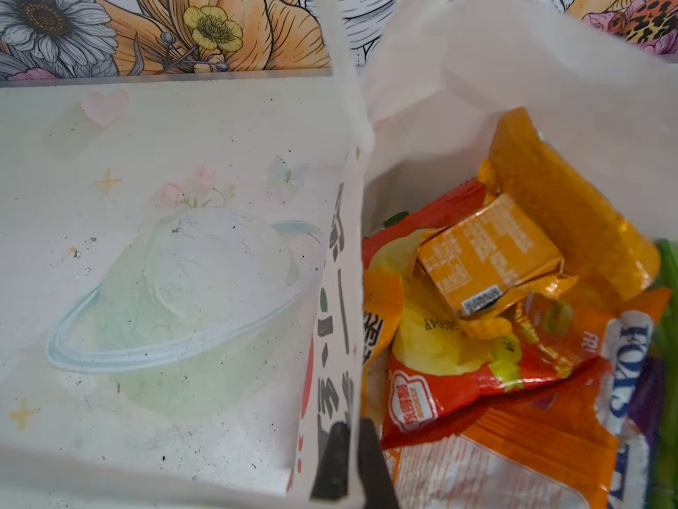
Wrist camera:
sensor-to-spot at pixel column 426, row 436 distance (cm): 11.9
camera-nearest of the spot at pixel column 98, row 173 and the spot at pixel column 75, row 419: spot at pixel column 75, row 419
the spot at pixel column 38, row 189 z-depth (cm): 37.9
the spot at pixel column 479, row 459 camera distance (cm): 11.4
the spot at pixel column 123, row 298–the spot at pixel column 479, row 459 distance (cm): 35.0
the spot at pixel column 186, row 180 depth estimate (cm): 38.6
